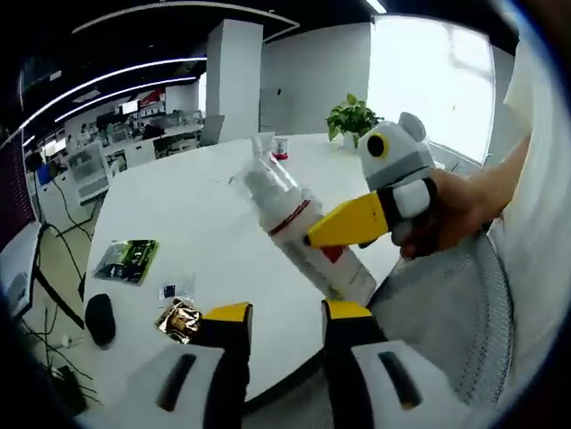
**Which is at less depth: the spot at pixel (289, 80) or the pump bottle near (299, 232)?**
pump bottle near (299, 232)

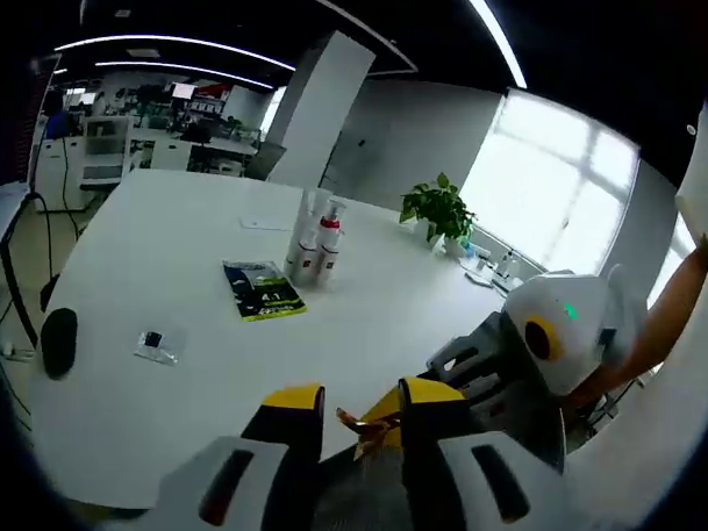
**Which is at less depth: the white table near (161, 292) or the leafy potted plant near (440, 210)?**
white table

